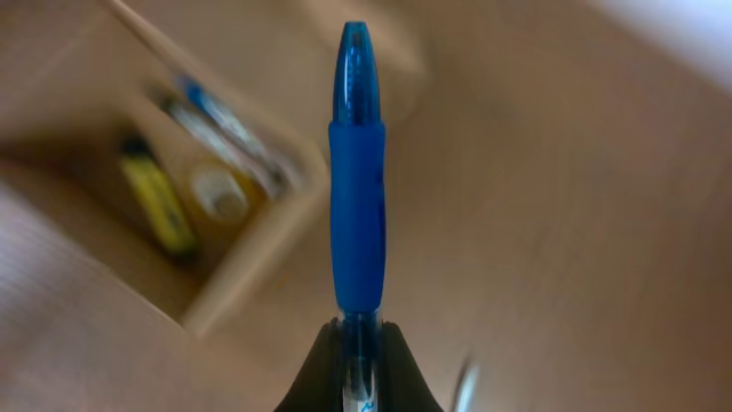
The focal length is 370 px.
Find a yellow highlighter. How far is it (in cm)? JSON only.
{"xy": [151, 184], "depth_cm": 30.4}
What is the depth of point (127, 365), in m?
0.307
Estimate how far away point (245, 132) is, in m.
0.318
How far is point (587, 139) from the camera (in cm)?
32.6
